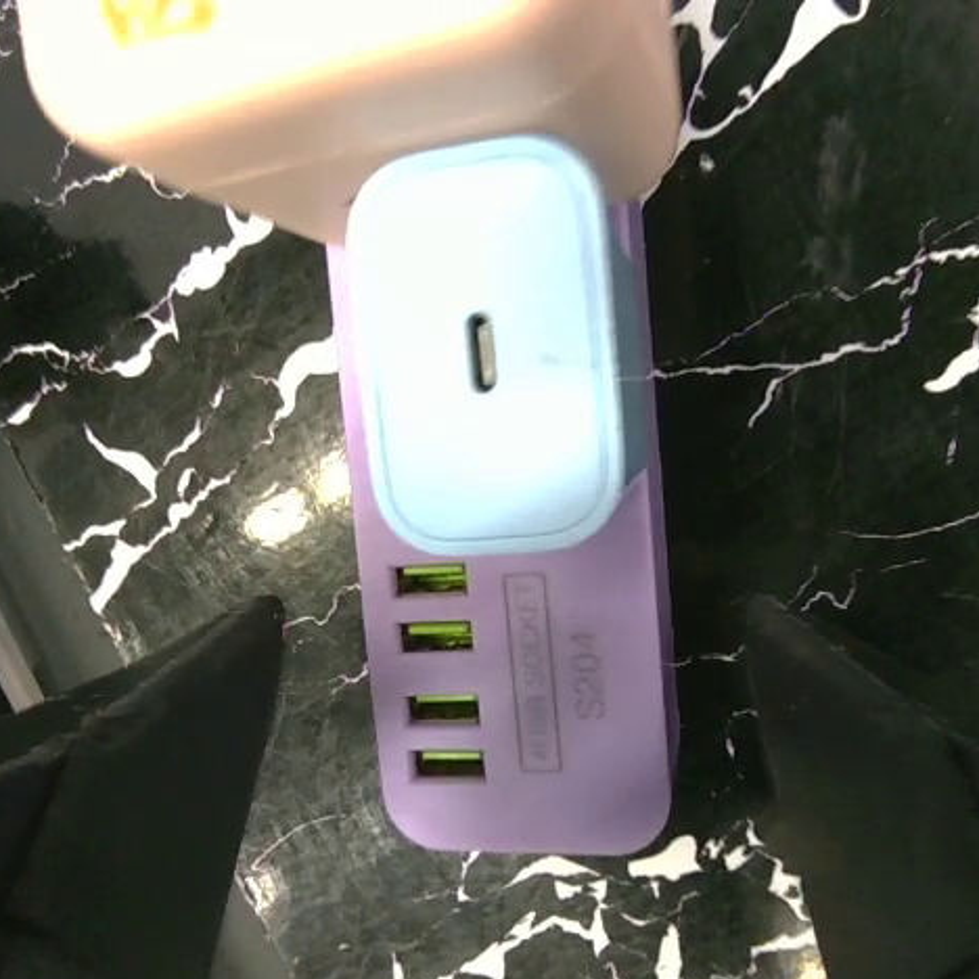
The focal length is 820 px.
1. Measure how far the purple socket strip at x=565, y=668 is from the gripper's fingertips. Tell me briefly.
The distance from the fingertips to the purple socket strip at x=565, y=668 is 2.1 cm.
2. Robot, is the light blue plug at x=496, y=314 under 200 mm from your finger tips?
Yep
